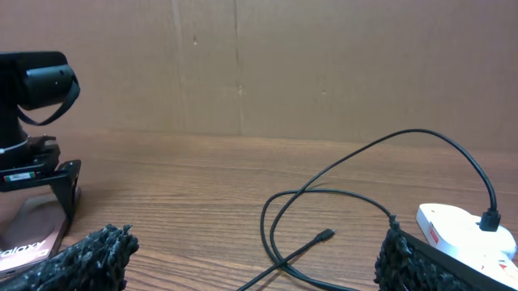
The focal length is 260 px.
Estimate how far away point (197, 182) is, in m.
0.474
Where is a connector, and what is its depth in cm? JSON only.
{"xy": [490, 221], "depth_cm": 26.3}
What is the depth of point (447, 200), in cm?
40.5
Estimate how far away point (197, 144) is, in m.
0.625
